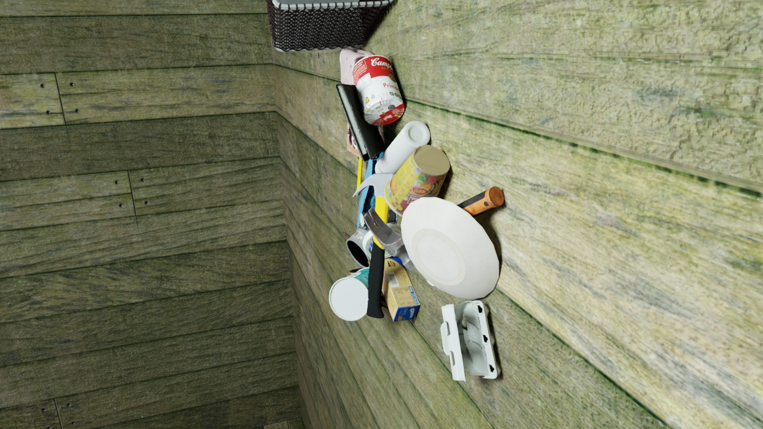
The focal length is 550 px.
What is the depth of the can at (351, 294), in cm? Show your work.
Opposite edges: (354, 272), (354, 321)
Physical size across the view ≈ 11.6 cm
Size in pixels = 321 − 272 = 49 px
Distance = focal length × physical size / size in pixels = 550 × 11.6 / 49 = 130.2 cm
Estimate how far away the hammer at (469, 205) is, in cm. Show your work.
Opposite edges: (363, 215), (503, 203)
Physical size across the view ≈ 23.3 cm
Size in pixels = √((503 − 363)² + (215 − 203)²) = 141 px
Distance = focal length × physical size / size in pixels = 550 × 23.3 / 141 = 90.9 cm
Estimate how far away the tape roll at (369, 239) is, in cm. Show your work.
Opposite edges: (393, 224), (366, 257)
Physical size across the view ≈ 9.3 cm
Size in pixels = √((393 − 366)² + (257 − 224)²) = 43 px
Distance = focal length × physical size / size in pixels = 550 × 9.3 / 43 = 119.0 cm
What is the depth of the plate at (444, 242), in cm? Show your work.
Opposite edges: (408, 206), (492, 291)
Physical size across the view ≈ 19.0 cm
Size in pixels = √((492 − 408)² + (291 − 206)²) = 120 px
Distance = focal length × physical size / size in pixels = 550 × 19.0 / 120 = 87.1 cm
